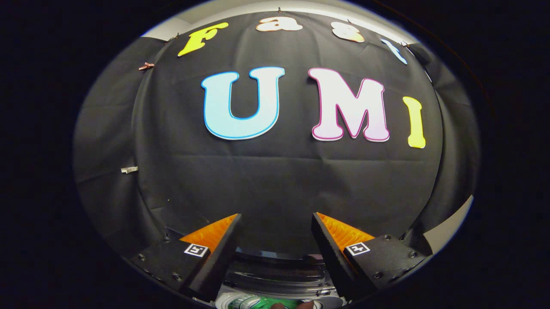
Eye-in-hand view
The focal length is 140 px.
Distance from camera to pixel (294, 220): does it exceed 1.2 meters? No.
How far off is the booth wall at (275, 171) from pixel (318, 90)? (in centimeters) ~37 centimeters.
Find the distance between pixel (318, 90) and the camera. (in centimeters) ~43 centimeters.
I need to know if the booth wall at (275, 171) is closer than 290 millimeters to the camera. No.
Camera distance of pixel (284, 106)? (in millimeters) ~446 millimeters.
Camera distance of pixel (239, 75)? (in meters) ~0.42 meters.
